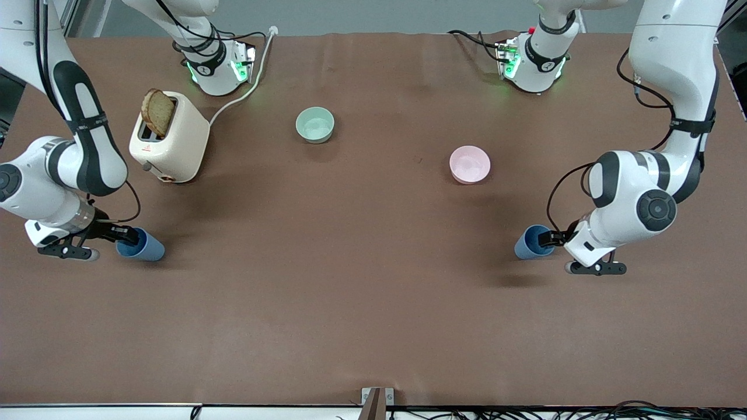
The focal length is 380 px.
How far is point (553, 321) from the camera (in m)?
1.02
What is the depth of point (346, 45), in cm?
136.0
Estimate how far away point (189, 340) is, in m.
1.02
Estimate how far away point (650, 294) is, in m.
1.04
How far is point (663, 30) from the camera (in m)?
0.60
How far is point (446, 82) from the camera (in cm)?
130.6
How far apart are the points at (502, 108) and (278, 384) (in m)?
1.06
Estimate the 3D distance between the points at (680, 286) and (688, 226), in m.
0.19
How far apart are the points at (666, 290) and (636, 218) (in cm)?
56.4
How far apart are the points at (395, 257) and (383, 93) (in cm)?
55.7
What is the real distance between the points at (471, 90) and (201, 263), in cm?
100.7
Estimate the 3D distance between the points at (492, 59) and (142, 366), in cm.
140.8
